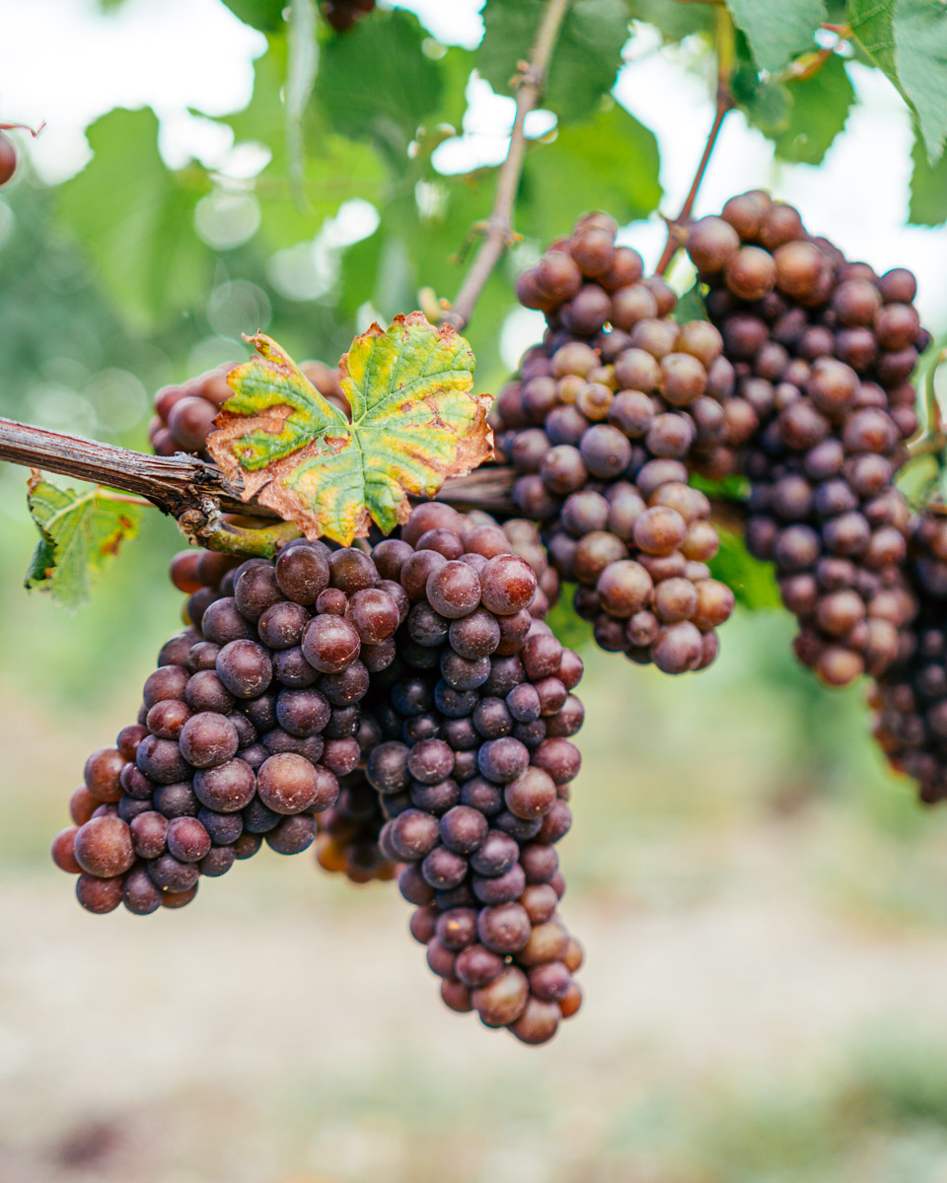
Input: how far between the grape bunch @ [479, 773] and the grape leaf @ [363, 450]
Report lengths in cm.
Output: about 9.2 centimetres
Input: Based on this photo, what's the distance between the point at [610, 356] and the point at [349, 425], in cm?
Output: about 9.8 centimetres
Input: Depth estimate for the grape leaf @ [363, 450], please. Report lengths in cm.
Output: about 29.9 centimetres
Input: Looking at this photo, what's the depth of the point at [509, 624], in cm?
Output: about 30.0 centimetres
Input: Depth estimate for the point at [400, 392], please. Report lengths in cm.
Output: about 30.2 centimetres
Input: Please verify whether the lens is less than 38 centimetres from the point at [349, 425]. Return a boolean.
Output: true
